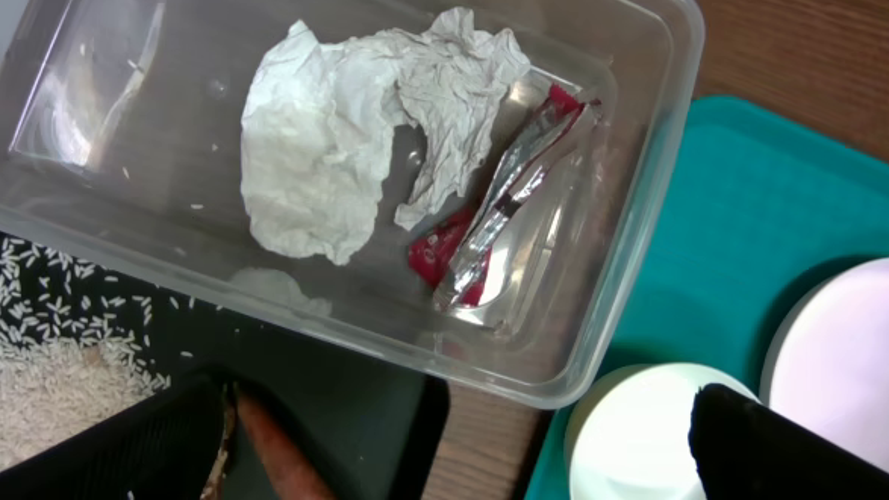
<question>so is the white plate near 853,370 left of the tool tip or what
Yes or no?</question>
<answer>no</answer>
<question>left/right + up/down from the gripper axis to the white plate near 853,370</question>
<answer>26.6 cm right / 15.7 cm down</answer>
